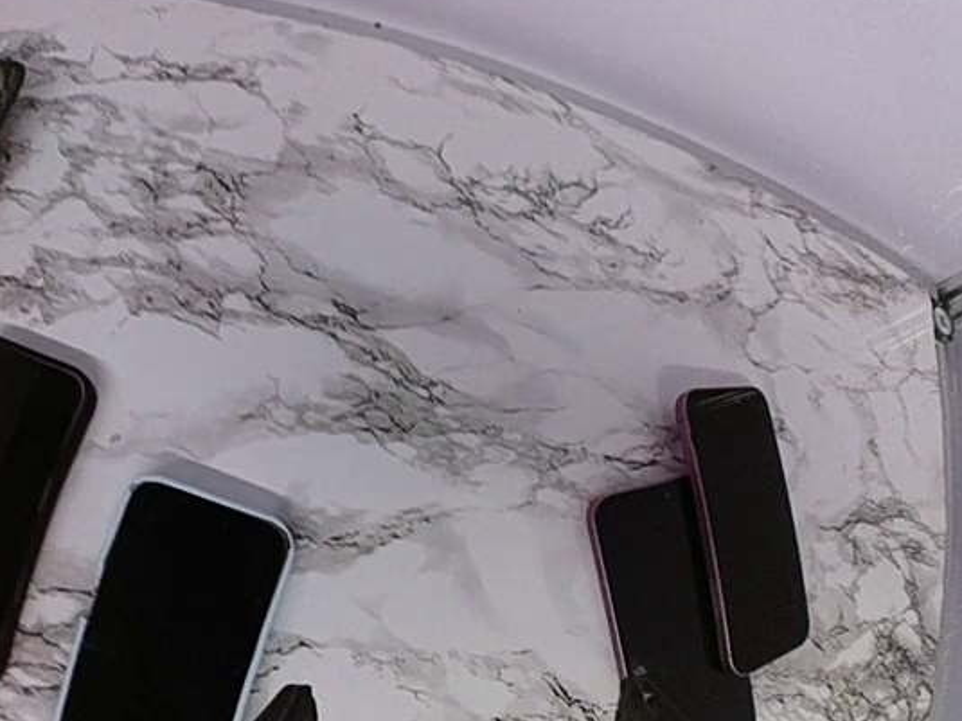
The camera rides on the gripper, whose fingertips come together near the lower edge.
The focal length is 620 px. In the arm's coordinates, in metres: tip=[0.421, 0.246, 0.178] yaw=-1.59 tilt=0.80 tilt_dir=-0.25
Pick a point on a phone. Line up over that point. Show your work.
Phone: pixel (729, 425)
Where the gripper would land: (372, 647)
Gap right in the picture: about 0.177 m
Gap up in the picture: about 0.102 m
Picture right, in the arm's axes = (cos(yaw), sin(yaw)) = (cos(-1.59), sin(-1.59)) = (-0.019, -1.000)
Picture up, in the arm's axes = (-sin(yaw), cos(yaw)) = (1.000, -0.019)
Move = gap right * picture right + gap up * picture up = 0.177 * (-0.019, -1.000) + 0.102 * (1.000, -0.019) = (0.099, -0.179) m
Target = tip + move = (0.421, 0.246) + (0.099, -0.179) = (0.520, 0.067) m
Length of the move = sqrt(0.099^2 + (-0.179)^2) = 0.205 m
Lined up to begin with (within 0.02 m)? 0.205 >= 0.02, so no
